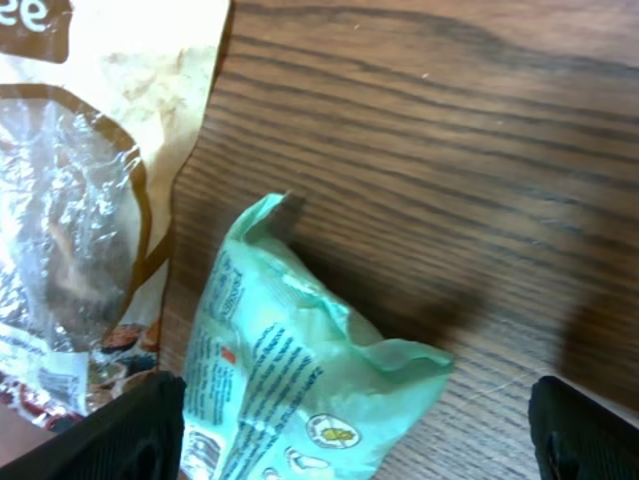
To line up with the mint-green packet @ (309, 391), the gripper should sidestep left.
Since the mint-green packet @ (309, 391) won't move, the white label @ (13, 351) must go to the right in the image to meet it.
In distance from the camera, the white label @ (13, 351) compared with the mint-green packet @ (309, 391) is farther.
